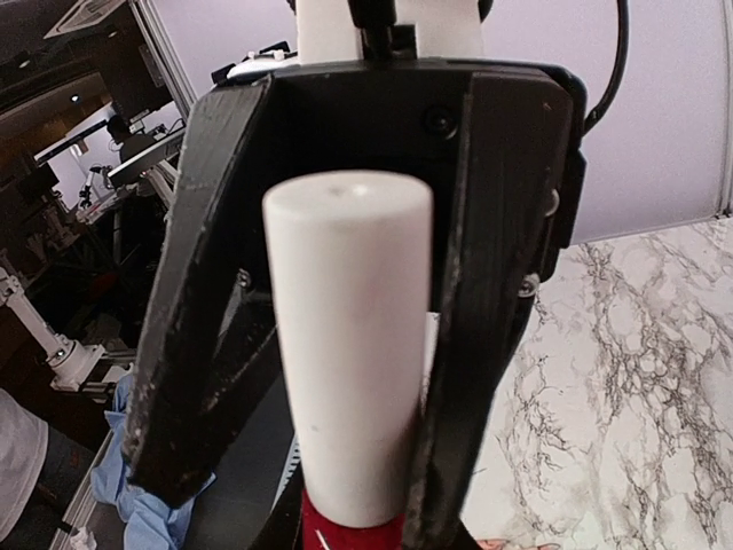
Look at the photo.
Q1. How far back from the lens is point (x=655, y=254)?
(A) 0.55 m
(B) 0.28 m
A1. A

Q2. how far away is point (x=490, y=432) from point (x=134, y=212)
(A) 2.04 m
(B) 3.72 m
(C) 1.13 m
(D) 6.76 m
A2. B

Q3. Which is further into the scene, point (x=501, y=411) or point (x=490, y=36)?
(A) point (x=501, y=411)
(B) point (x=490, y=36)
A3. B

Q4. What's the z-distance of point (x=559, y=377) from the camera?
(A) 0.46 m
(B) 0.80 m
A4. A

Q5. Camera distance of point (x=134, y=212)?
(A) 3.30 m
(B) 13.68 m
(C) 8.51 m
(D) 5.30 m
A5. A

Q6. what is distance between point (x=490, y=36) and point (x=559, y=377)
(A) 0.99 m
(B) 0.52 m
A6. B

